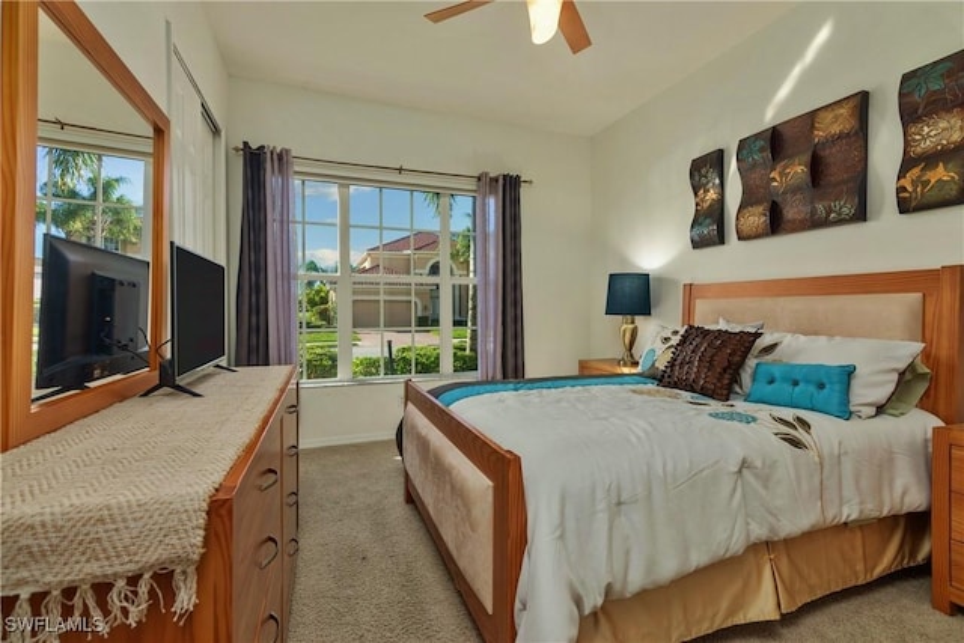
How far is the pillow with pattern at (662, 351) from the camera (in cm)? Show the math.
Opposite edges: (673, 326), (644, 375)
Real size ≈ 36.4 cm
Size in the image = √((673 − 644)² + (375 − 326)²) = 57 px
Focal length ≈ 440 px
Depth = focal length × real size / size in the image = 440 × 36.4 / 57 = 281.0 cm
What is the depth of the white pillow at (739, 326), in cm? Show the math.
Opposite edges: (716, 323), (763, 329)
Real size ≈ 28.3 cm
Size in the image = √((763 − 716)² + (329 − 323)²) = 47 px
Depth = focal length × real size / size in the image = 440 × 28.3 / 47 = 264.9 cm
